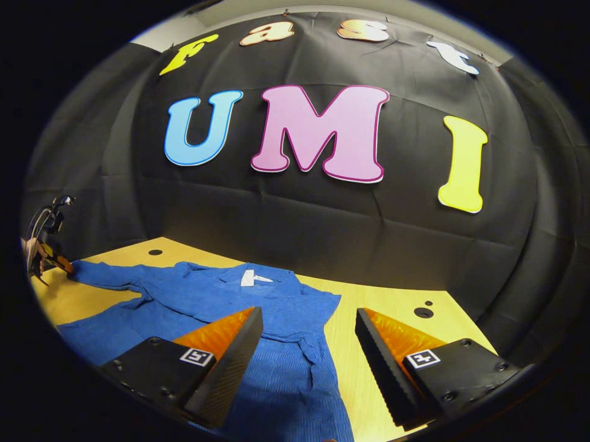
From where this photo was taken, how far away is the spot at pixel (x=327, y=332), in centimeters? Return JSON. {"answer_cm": 31.5}
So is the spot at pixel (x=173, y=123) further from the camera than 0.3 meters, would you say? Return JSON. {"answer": true}
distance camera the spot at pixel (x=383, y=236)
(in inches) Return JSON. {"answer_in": 18.8}
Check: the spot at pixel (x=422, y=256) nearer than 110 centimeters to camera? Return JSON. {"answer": true}
